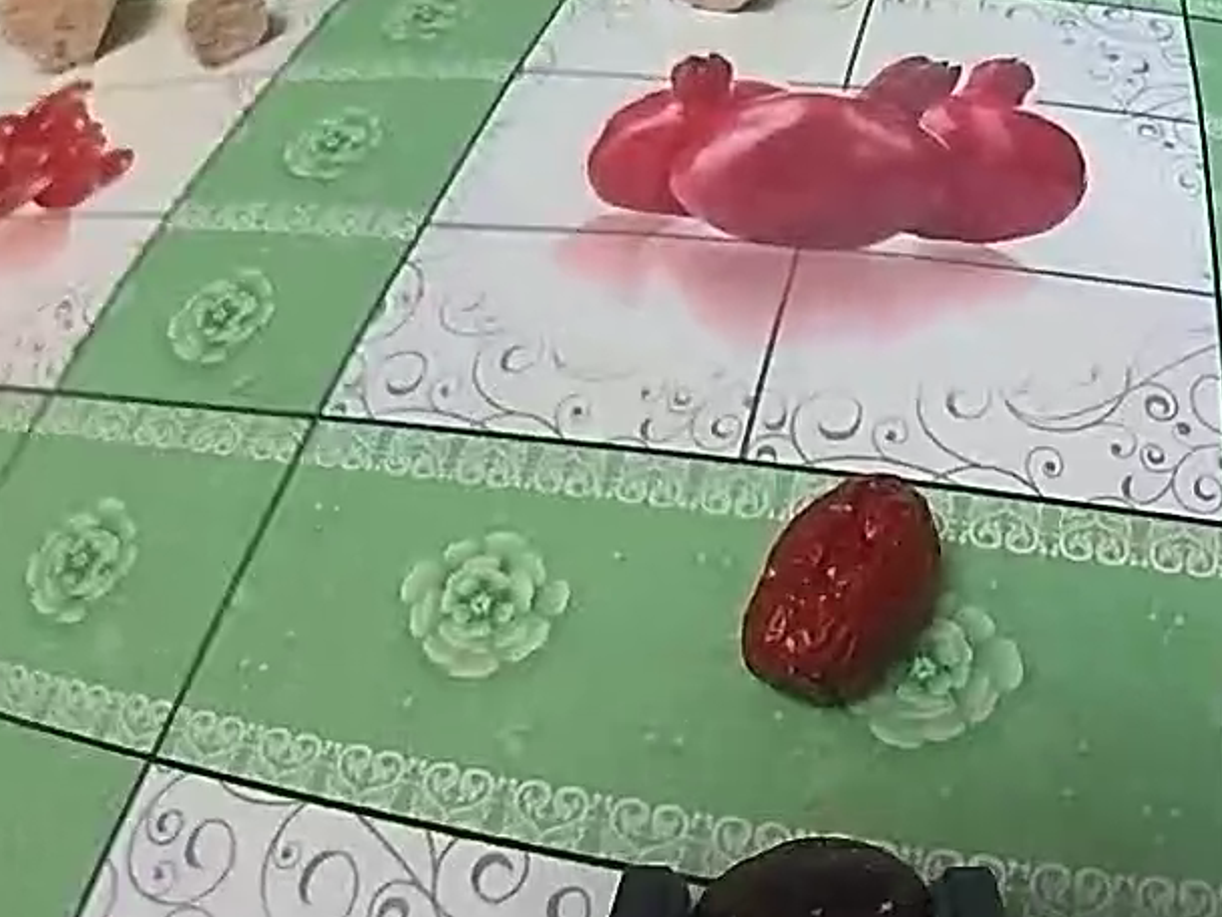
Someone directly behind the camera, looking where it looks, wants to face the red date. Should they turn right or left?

right

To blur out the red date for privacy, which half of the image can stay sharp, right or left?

left

